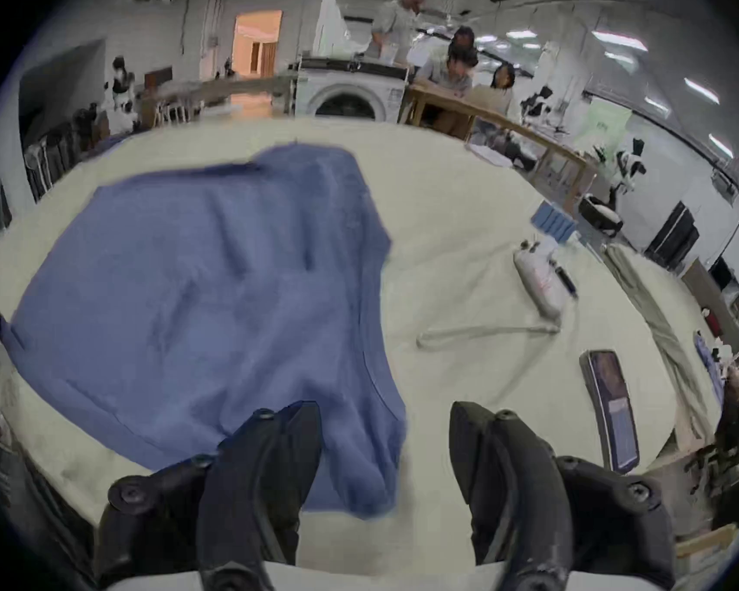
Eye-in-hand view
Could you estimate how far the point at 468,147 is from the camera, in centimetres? Around 74.5 centimetres.
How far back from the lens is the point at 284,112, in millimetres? It's about 1352 millimetres away.
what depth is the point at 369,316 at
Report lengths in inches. 8.4 inches or so.
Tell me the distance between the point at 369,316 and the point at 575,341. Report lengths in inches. Looks like 10.2 inches.
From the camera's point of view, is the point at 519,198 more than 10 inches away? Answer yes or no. yes
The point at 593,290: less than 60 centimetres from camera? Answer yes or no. yes
